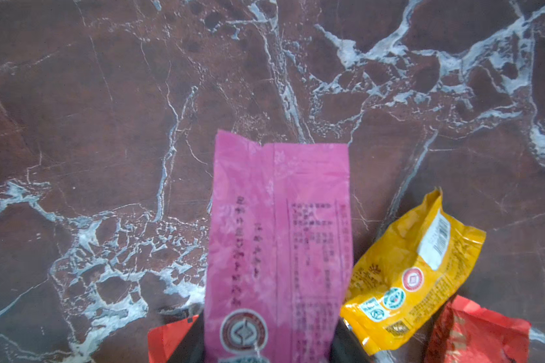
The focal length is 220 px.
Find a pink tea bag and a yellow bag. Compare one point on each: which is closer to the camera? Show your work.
Pink tea bag: pixel (274, 238), depth ≈ 7.2 cm
Yellow bag: pixel (411, 270), depth ≈ 14.2 cm
Compare the depths: 7.2 < 14.2
Closer: pink tea bag
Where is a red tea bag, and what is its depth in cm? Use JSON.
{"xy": [476, 355], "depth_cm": 15.7}
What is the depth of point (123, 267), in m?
0.180
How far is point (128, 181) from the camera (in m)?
0.179
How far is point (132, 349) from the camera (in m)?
0.182
